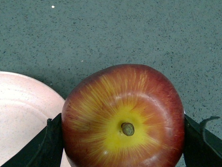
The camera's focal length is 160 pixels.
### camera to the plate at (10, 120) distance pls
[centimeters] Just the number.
19.0

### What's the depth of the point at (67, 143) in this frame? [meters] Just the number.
0.082

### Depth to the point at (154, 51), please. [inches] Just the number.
10.3

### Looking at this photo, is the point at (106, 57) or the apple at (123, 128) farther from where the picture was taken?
point at (106, 57)

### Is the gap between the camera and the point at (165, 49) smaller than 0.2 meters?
nope

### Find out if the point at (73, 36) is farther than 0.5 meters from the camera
nope

